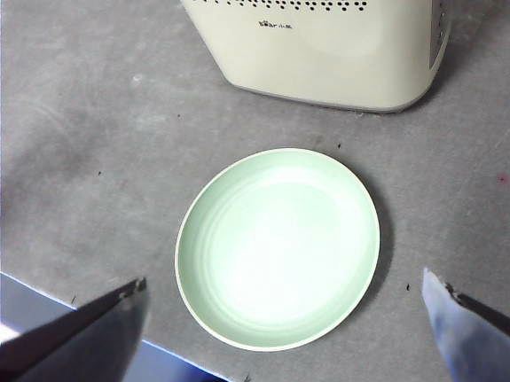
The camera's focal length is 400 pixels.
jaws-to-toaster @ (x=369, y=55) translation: right 68mm, up 73mm, forward 251mm
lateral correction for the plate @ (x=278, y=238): left
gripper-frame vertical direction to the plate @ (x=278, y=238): down
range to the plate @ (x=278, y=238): 395mm
